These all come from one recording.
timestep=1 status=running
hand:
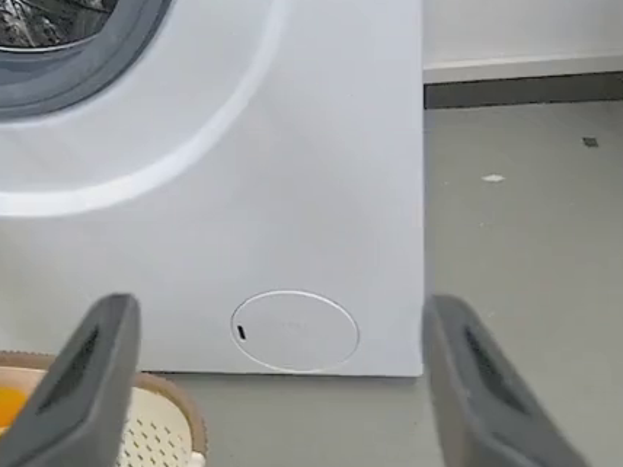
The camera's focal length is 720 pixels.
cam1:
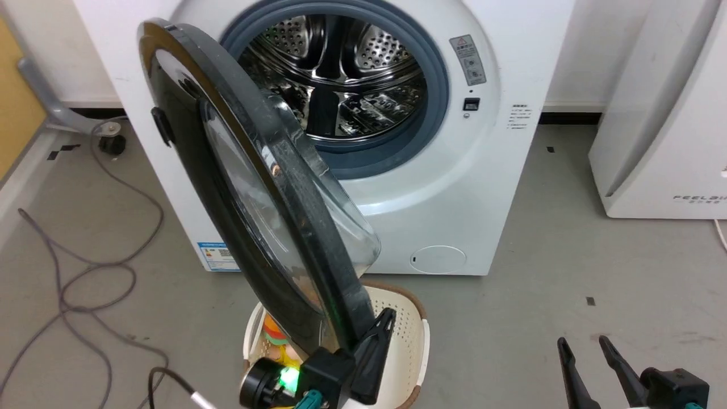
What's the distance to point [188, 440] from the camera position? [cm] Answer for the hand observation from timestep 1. 51.7 cm
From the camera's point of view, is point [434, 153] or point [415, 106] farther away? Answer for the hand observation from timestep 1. point [434, 153]
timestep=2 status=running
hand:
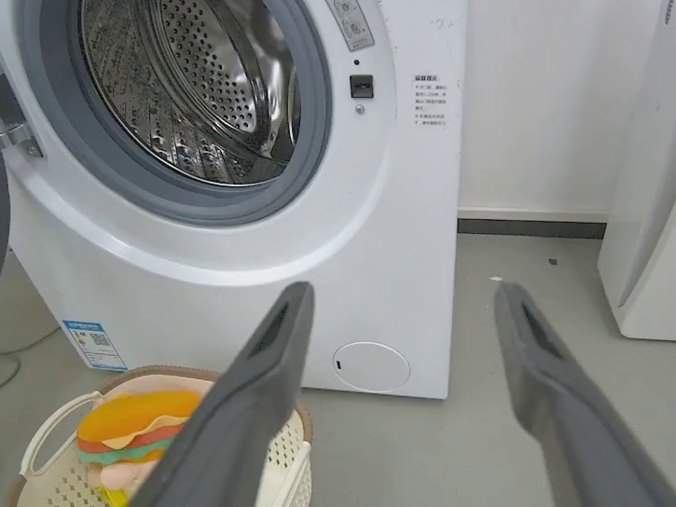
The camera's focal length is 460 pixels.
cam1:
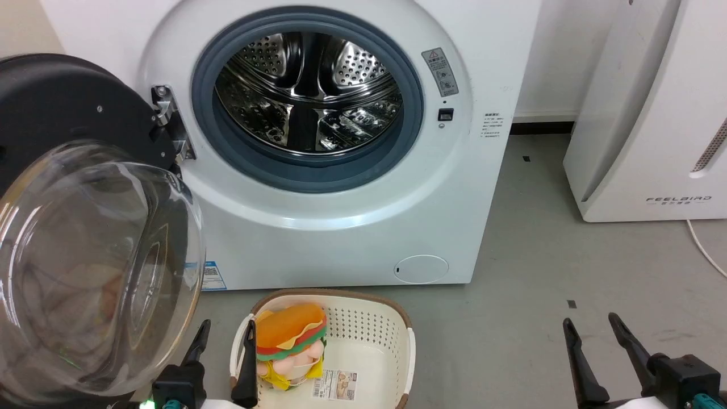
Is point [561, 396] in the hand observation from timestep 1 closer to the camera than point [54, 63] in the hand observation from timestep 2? no
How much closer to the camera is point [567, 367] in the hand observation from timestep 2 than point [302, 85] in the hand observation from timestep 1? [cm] 38.8 cm
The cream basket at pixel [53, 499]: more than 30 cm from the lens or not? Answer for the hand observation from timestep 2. yes
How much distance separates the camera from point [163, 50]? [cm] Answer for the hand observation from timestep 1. 48.5 cm
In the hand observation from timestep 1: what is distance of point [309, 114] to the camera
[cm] 48.5 cm
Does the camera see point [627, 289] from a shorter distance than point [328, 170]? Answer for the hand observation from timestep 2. no
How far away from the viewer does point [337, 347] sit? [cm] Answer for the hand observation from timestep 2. 64.8 cm
